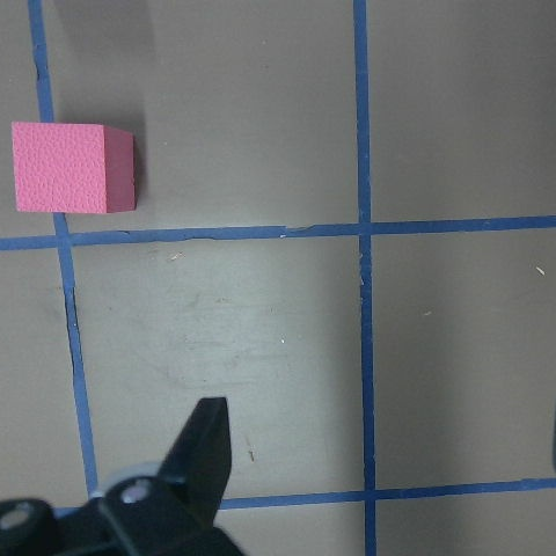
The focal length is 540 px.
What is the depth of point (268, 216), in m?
0.434
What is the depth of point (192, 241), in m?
0.434
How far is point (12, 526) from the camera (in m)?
0.090
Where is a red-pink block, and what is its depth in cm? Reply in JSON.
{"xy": [71, 167], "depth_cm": 36.2}
